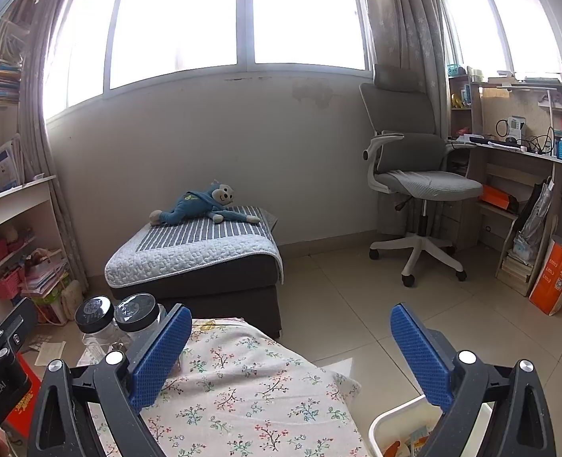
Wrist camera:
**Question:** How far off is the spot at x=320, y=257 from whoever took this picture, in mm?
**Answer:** 1397 mm

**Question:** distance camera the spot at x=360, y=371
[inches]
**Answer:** 25 in

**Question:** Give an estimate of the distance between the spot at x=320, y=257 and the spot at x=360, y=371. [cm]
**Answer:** 80 cm

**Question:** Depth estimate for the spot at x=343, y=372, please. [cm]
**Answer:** 65 cm

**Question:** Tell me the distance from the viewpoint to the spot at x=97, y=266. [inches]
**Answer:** 46 in

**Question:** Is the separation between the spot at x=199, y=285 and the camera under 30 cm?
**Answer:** no

